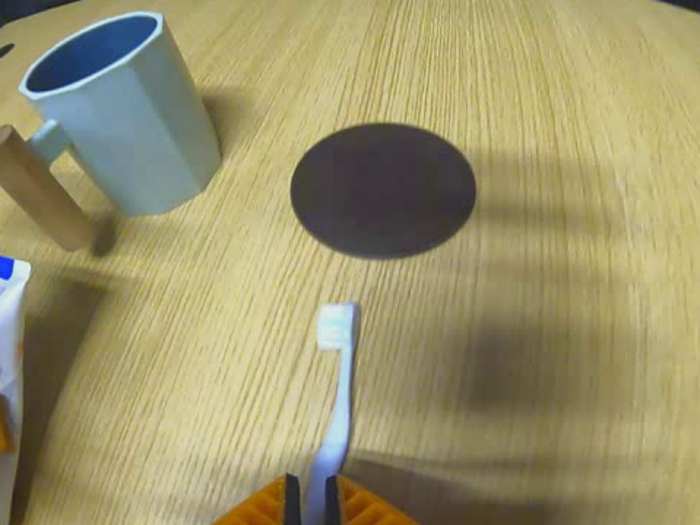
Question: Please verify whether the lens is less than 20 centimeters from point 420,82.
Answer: no

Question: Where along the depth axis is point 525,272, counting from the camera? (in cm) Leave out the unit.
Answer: 18.6

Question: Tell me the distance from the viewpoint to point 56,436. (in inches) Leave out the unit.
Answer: 6.3

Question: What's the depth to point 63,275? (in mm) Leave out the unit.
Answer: 206

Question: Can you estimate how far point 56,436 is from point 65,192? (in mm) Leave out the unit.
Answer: 121

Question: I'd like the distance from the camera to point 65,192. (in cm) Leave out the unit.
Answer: 17.0

